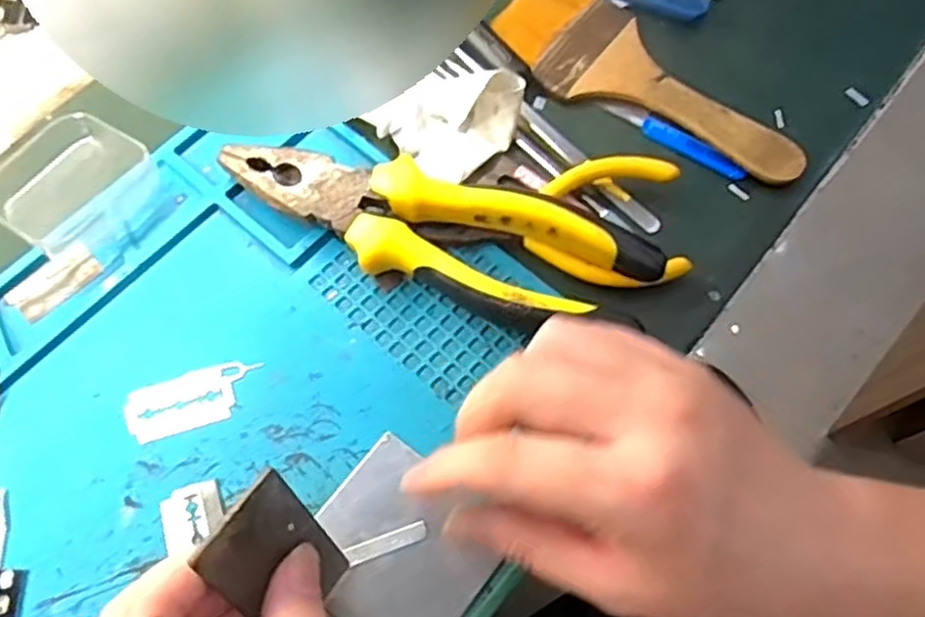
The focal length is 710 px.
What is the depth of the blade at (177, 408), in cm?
29.0
